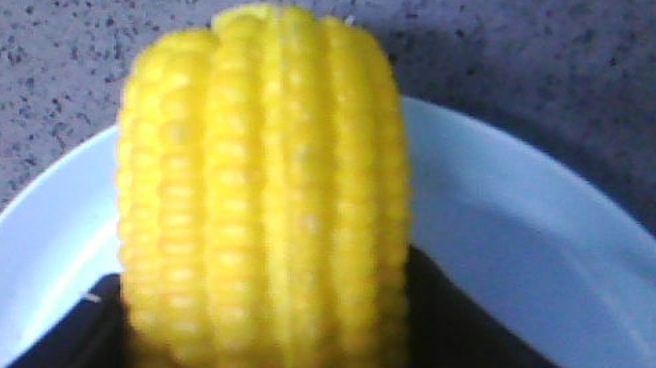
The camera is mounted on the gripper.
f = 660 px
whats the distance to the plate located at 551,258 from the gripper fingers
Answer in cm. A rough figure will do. 6 centimeters
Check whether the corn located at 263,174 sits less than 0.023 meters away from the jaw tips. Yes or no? no
